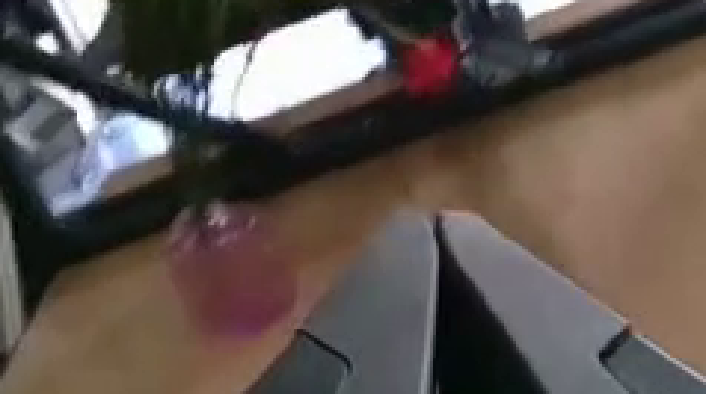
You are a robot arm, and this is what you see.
the pink vase @ 235,279, width Answer: 68mm
